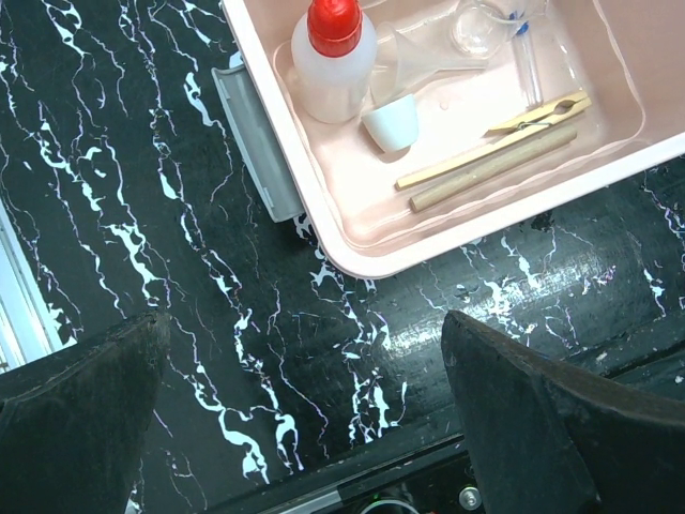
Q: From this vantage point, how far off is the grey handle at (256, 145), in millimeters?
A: Estimated at 286 millimeters.
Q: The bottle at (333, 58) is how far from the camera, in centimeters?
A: 30.2 centimeters or so.
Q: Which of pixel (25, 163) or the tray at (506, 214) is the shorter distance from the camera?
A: The tray at (506, 214) is closest.
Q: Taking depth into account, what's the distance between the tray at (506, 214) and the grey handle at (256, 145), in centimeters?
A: The distance is about 15.4 centimeters.
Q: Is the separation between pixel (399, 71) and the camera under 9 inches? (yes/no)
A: no
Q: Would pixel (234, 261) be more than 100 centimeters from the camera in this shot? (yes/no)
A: no
